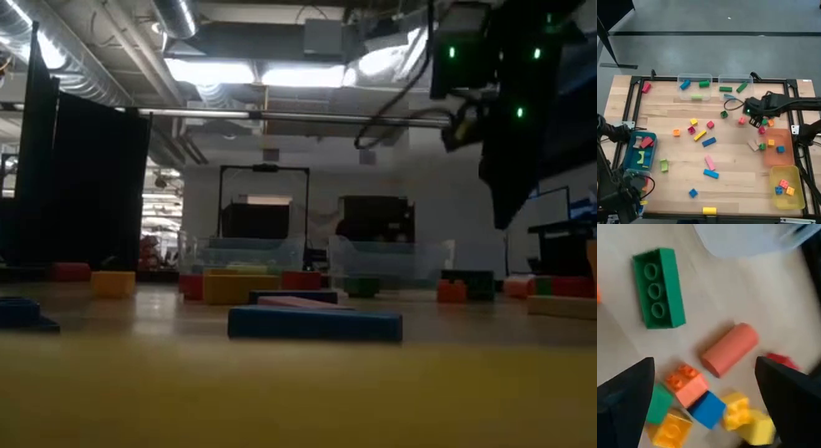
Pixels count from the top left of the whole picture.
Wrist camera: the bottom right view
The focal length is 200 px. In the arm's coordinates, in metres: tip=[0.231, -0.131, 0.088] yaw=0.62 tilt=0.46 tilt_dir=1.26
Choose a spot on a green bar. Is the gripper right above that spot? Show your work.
Green bar: at (657, 288)
Spot straight below the gripper: (659, 346)
Offset right in the picture: about -0.007 m
Offset up in the picture: about 0.053 m
Picture right, in the arm's axes = (cos(yaw), sin(yaw)) = (cos(0.62), sin(0.62)) = (0.814, 0.581)
Picture up, in the arm's axes = (-sin(yaw), cos(yaw)) = (-0.581, 0.814)
Move = offset right * picture right + offset up * picture up = -0.007 * (0.814, 0.581) + 0.053 * (-0.581, 0.814) = (-0.036, 0.039) m
New position = tip + move = (0.231, -0.131) + (-0.036, 0.039) = (0.195, -0.092) m
Length of the move = sqrt((-0.036)^2 + 0.039^2) = 0.053 m
Lined up (within 0.02 m)? 0.053 >= 0.02, so no
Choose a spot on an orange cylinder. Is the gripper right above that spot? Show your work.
Orange cylinder: at (730, 350)
Spot straight below the gripper: (659, 346)
Offset right in the picture: about 0.070 m
Offset up in the picture: about -0.006 m
Picture right, in the arm's axes = (cos(yaw), sin(yaw)) = (cos(0.62), sin(0.62)) = (0.814, 0.581)
Picture up, in the arm's axes = (-sin(yaw), cos(yaw)) = (-0.581, 0.814)
Move = offset right * picture right + offset up * picture up = 0.070 * (0.814, 0.581) + (-0.006) * (-0.581, 0.814) = (0.060, 0.036) m
New position = tip + move = (0.231, -0.131) + (0.060, 0.036) = (0.291, -0.095) m
Length of the move = sqrt(0.060^2 + 0.036^2) = 0.070 m
Lined up (within 0.02 m)? 0.070 >= 0.02, so no
